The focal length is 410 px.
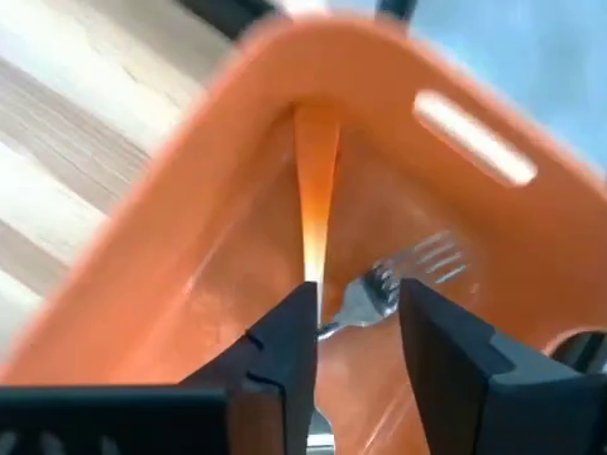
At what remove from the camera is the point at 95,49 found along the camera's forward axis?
190mm

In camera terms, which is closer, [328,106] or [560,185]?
[560,185]

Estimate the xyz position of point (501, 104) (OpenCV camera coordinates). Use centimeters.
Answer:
(5.9, -3.7, 12.0)

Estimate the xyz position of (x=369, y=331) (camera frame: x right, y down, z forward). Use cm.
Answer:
(3.1, 4.8, 18.8)

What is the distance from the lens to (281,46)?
0.118 m

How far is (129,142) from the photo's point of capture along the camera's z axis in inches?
7.43

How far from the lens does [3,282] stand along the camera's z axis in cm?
18.0

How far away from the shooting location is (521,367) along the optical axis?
6.0 centimetres

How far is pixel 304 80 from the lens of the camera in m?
0.144

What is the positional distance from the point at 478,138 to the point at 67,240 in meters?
0.174

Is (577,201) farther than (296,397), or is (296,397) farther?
(577,201)

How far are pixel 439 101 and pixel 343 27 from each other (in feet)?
0.131

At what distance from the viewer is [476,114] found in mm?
127

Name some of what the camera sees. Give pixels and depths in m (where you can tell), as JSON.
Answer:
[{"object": "bin", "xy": [162, 278], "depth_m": 0.163}, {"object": "metal fork", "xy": [396, 281]}]

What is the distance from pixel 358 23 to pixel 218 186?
7.7 cm

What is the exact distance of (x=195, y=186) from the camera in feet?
0.451

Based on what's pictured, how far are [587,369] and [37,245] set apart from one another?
10.33 inches

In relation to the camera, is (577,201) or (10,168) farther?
(10,168)
